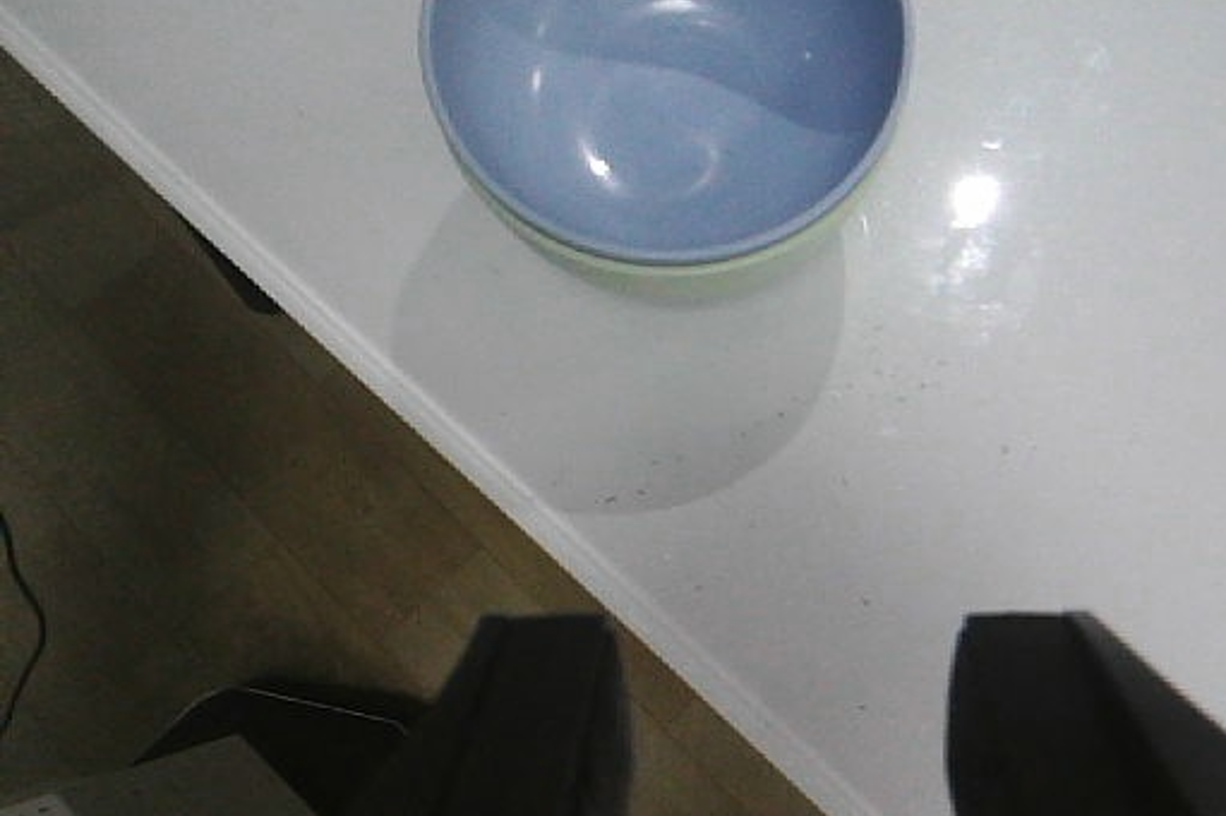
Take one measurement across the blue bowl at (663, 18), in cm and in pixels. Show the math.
Real span ≈ 13.7 cm
Opposite edges: (421, 51), (905, 51)
Span in pixels = 905 - 421 = 484 px
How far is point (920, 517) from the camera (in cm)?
35.9
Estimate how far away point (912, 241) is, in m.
0.397
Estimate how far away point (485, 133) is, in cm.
35.5
